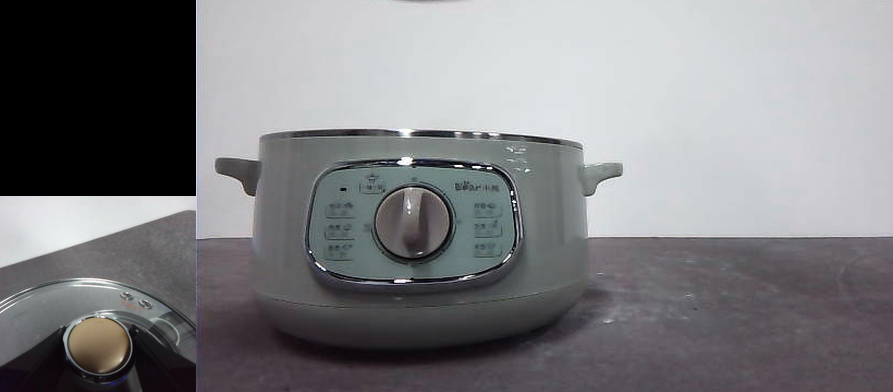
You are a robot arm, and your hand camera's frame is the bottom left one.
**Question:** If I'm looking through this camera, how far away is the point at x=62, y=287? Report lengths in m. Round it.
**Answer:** 0.20 metres

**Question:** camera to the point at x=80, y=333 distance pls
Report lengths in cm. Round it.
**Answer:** 11 centimetres

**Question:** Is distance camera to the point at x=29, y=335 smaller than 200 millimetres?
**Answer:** Yes

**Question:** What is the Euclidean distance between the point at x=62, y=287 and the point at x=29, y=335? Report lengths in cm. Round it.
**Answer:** 6 centimetres

